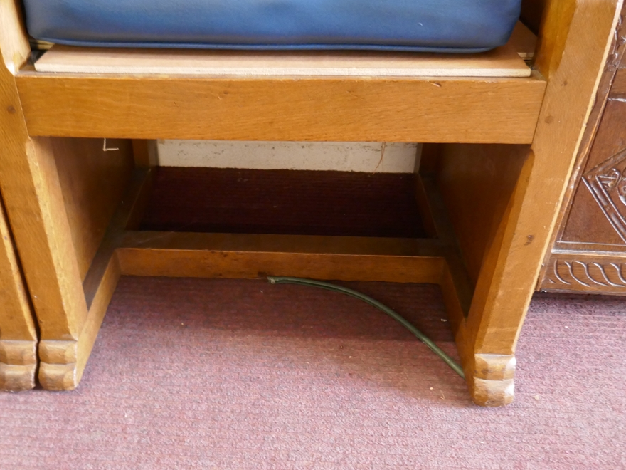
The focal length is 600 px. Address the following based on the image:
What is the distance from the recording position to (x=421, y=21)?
66 centimetres

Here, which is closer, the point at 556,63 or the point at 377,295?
the point at 556,63

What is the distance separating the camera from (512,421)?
90cm

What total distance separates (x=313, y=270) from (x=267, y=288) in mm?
92

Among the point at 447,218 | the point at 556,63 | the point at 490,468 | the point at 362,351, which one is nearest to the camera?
the point at 556,63

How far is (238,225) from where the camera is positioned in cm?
127

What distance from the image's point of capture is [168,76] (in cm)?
66

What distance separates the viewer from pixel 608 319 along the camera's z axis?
1089mm

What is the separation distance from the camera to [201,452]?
82cm

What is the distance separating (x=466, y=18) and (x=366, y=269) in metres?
0.55

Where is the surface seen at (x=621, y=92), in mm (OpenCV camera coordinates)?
(414, -193, 835)

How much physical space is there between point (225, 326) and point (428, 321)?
1.15ft

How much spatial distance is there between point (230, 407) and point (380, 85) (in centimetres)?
51

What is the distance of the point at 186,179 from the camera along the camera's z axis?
1.42 metres

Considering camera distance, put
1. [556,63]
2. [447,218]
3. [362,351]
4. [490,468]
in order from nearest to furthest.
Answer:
[556,63] → [490,468] → [362,351] → [447,218]

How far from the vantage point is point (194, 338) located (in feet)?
3.26

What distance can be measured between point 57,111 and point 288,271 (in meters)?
0.55

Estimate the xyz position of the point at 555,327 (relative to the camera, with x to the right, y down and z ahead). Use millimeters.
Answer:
(415, 159, 1066)

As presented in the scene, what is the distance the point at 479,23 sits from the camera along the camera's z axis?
0.66m

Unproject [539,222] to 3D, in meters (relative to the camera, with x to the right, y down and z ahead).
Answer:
(0.28, -0.02, 0.77)

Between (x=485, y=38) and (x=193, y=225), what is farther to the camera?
(x=193, y=225)

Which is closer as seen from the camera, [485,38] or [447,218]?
[485,38]

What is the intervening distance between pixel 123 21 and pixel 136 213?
61 cm
